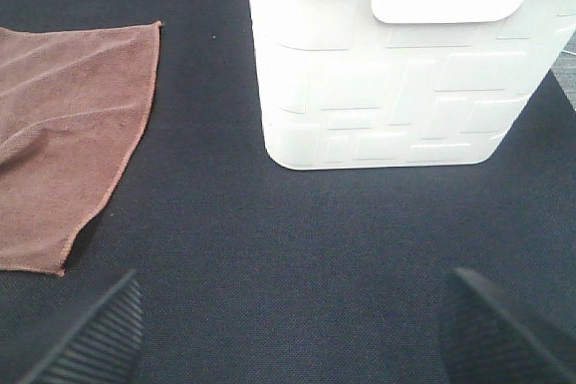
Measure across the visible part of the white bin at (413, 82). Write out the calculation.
Actual size ≈ 21.4 cm
Edge pixels: (256, 61), (554, 61)
Size in the image = 554 - 256 = 298 px
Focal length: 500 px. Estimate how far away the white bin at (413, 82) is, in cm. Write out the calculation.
Distance from the camera = focal length * actual size / size in the image = 500 * 21.4 / 298 = 35.9 cm
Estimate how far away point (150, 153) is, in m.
0.458
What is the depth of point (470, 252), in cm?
40.9
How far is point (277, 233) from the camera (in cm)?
41.1
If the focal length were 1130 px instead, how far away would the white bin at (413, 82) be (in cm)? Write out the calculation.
Distance from the camera = focal length * actual size / size in the image = 1130 * 21.4 / 298 = 81.1 cm
